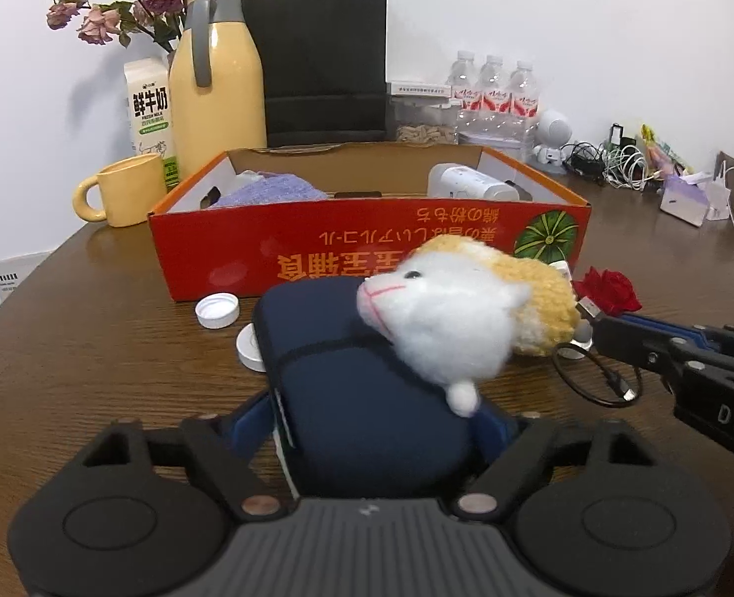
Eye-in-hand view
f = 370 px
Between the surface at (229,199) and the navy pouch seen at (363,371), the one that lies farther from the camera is the surface at (229,199).
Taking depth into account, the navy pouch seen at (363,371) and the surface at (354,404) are 1.4 cm apart.
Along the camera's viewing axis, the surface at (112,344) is 21.3 cm out.
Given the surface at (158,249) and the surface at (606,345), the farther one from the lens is the surface at (158,249).
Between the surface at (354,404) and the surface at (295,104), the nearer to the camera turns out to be the surface at (354,404).
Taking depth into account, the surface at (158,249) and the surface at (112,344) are 7.5 cm apart.
